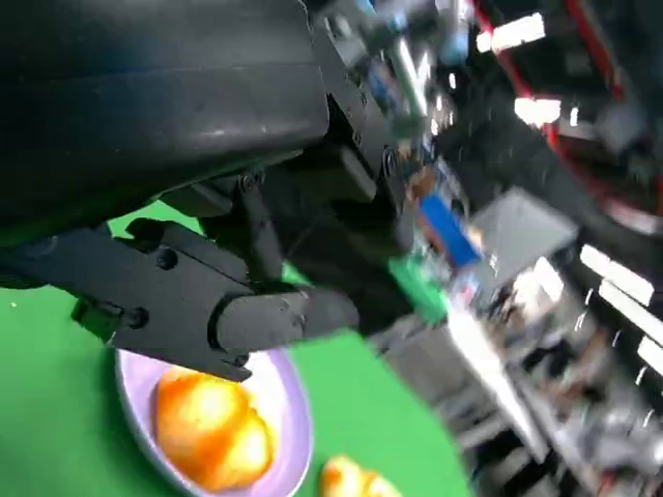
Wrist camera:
Depth comparison between point 615,459 and point 135,466: which is farther? point 615,459
What's the camera depth reading for point 545,193 in m? Digits only. 2.27
How much distance separates the camera from point 586,29 in m? Digits only. 4.25
Tell which is farther away: point 464,310 or point 413,296. point 464,310
I'd like to know the distance between point 586,29 and point 413,296. Measure in m. Digits only. 4.66
